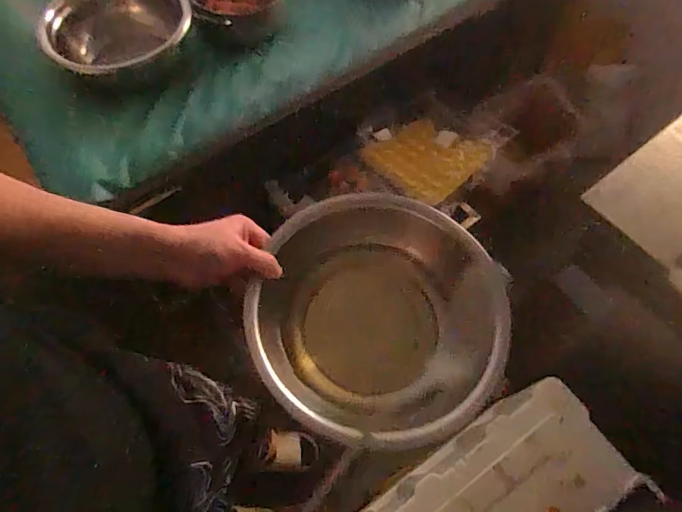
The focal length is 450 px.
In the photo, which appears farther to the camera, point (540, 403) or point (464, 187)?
point (464, 187)

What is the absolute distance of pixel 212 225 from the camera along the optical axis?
1.538 ft

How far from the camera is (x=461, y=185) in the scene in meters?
1.316

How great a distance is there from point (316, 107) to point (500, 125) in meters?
0.563

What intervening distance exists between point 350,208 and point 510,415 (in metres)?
0.514

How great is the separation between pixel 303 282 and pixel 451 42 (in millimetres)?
1042

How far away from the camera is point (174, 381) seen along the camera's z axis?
2.024 feet

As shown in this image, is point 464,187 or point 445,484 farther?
point 464,187

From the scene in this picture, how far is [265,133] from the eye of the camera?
1250mm

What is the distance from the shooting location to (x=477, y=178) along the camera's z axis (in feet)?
4.269

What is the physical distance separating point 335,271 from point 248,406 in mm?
342

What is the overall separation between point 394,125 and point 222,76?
21.54 inches

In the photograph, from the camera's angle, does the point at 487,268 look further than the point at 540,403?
No

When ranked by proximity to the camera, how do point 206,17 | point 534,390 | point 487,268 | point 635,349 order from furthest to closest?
point 206,17
point 534,390
point 635,349
point 487,268

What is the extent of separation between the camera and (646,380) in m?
0.736

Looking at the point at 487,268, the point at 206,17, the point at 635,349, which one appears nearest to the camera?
the point at 487,268

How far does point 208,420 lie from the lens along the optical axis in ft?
2.086

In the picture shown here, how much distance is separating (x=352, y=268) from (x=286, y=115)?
2.466 ft

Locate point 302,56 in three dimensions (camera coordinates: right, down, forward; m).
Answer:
(-0.091, -0.468, 1.055)

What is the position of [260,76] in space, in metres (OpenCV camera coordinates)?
(-0.200, -0.446, 1.121)

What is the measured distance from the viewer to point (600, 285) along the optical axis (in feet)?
2.425

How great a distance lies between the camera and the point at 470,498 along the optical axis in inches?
28.74

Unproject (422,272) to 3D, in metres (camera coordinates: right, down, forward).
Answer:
(0.102, 0.021, 0.562)
